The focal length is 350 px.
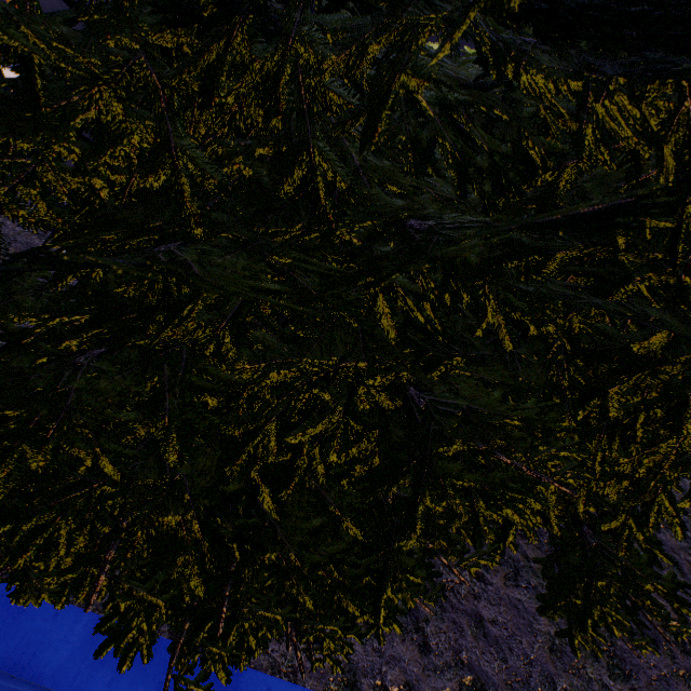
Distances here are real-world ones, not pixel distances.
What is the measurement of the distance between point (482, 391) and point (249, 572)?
1.29m

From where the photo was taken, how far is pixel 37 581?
145 cm

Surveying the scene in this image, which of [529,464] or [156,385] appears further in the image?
[529,464]

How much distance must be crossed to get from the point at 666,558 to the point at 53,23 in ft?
17.3

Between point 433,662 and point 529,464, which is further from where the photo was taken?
point 433,662

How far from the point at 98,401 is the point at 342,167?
1.32 metres

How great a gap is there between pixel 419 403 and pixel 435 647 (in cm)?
330

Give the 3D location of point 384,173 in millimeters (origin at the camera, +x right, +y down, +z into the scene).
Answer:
(173, -757, 1519)

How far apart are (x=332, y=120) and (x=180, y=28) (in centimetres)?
70

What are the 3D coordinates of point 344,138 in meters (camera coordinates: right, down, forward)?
(0.00, -0.94, 1.58)

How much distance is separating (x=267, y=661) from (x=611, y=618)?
2.90 meters

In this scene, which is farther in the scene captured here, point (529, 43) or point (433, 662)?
point (433, 662)

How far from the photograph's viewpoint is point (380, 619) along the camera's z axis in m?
1.71

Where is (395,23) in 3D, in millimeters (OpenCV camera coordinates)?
(136, -870, 933)

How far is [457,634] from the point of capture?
349 centimetres

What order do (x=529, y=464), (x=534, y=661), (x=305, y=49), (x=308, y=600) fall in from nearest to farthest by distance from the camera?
1. (x=305, y=49)
2. (x=308, y=600)
3. (x=529, y=464)
4. (x=534, y=661)

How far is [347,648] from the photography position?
169 centimetres

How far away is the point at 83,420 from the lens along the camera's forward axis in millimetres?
1163

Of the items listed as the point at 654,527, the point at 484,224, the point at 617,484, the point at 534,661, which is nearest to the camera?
the point at 484,224

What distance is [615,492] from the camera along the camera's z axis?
124 inches

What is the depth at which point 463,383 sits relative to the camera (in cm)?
167

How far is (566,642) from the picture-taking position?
11.8ft

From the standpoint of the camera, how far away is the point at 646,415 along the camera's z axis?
2.51m
